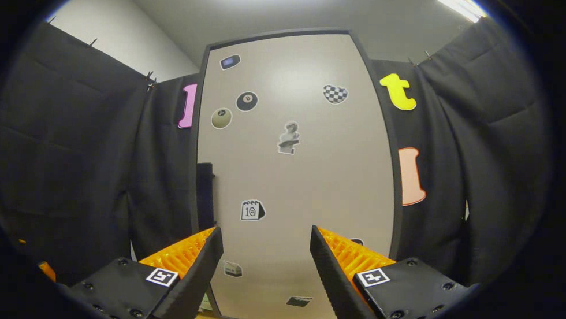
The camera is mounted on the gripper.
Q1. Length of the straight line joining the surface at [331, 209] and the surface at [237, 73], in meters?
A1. 0.353 m

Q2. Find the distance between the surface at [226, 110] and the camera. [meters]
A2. 0.335 m

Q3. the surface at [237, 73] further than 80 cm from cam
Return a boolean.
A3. false

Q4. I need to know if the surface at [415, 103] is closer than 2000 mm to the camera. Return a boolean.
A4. true

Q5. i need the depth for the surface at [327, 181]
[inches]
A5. 11.4 in

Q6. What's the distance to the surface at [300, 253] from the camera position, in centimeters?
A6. 27.7 cm

